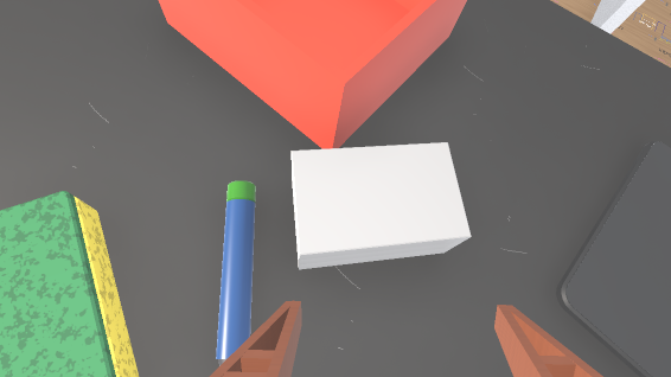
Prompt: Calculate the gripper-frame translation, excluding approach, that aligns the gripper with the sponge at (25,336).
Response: Left by 14.8 centimeters, down by 4.1 centimeters

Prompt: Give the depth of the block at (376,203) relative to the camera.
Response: 19.3 centimeters

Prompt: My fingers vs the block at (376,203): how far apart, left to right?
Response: Left by 0.4 centimeters

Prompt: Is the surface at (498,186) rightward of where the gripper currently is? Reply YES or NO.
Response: YES

